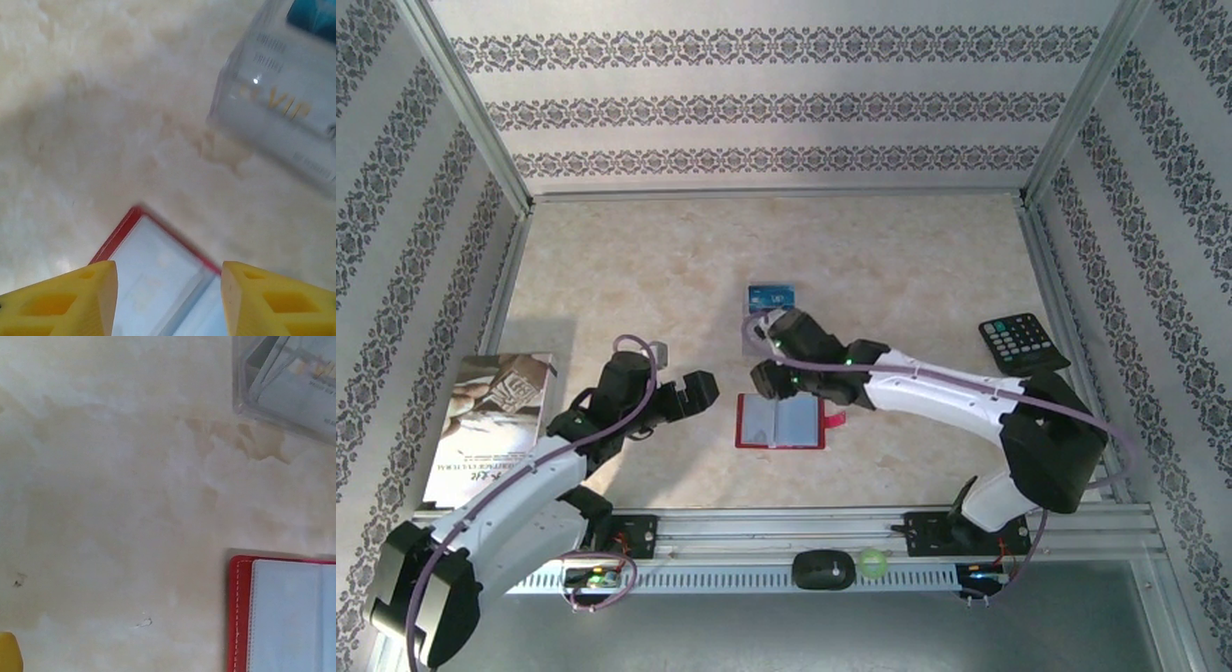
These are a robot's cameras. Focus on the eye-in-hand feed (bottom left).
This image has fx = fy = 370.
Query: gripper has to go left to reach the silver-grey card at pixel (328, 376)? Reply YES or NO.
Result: NO
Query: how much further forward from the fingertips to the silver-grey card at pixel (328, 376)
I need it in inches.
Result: 6 in
